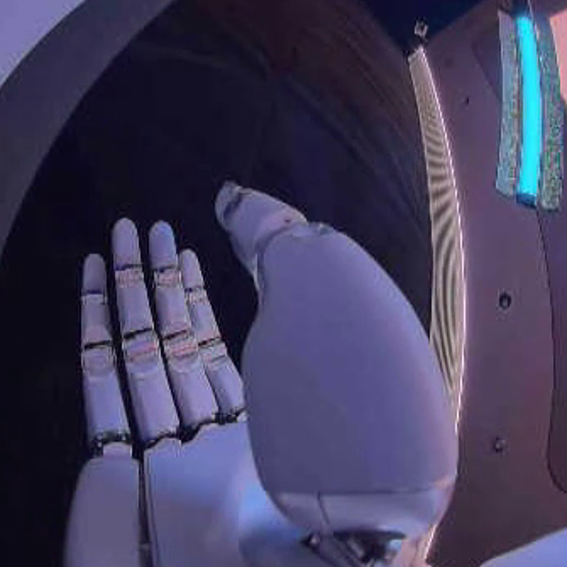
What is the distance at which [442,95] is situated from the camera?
164.8cm

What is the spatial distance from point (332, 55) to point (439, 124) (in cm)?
118.6

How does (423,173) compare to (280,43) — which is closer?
(280,43)

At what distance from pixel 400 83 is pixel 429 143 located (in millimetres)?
509

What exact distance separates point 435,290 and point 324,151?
3.225 feet

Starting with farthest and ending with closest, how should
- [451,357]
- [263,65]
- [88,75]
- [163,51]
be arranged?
[451,357], [263,65], [163,51], [88,75]

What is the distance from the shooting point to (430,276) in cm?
131.1

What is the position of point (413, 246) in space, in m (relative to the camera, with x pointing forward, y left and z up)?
(1.240, -0.778, 0.177)

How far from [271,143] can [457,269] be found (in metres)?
1.323

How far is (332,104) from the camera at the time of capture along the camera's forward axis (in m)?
1.014

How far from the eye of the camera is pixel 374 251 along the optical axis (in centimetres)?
101.6

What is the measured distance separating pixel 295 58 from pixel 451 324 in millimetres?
1468

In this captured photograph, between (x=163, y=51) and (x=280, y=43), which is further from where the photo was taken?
(x=280, y=43)

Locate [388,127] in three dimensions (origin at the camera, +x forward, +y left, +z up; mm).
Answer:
(1296, -704, 815)

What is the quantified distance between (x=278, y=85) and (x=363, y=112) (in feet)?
1.936

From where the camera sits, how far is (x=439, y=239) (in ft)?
4.437

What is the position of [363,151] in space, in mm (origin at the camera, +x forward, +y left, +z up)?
(1086, -423, 549)

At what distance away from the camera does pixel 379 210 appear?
3.571 ft

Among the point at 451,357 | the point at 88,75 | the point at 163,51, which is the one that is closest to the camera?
the point at 88,75

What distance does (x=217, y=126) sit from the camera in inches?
26.44

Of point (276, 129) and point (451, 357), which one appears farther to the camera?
point (451, 357)

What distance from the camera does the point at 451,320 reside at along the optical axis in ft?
3.921

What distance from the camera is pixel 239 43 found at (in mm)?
764
